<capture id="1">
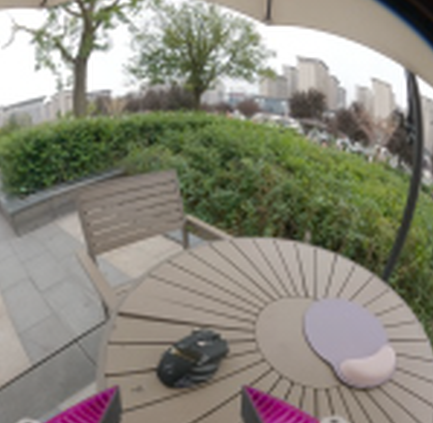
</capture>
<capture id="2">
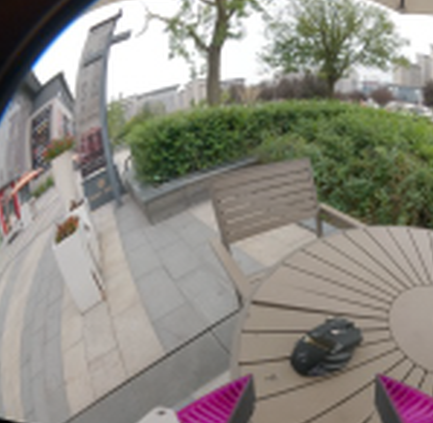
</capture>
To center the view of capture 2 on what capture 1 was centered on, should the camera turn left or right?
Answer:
Right.
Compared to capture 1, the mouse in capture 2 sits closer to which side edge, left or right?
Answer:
Right.
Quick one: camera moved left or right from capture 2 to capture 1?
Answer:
Right.
